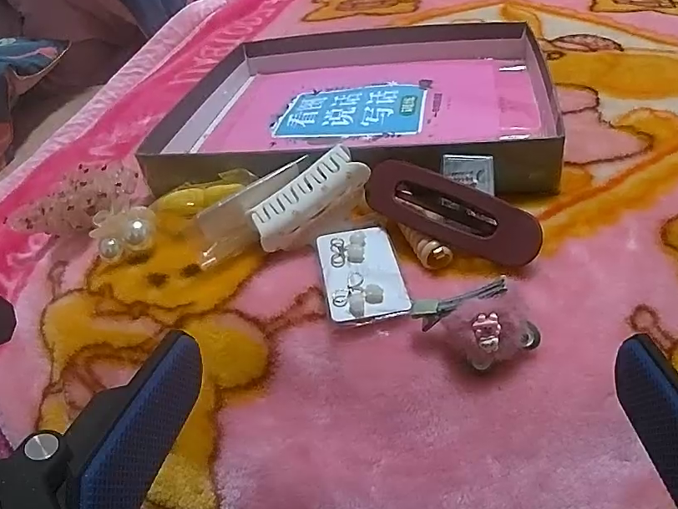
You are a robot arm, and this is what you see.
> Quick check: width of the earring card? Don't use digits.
Four centimetres
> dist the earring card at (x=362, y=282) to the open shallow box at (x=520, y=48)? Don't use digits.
Thirty-three centimetres
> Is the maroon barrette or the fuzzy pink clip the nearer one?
The fuzzy pink clip
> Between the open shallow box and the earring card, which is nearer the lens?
The earring card
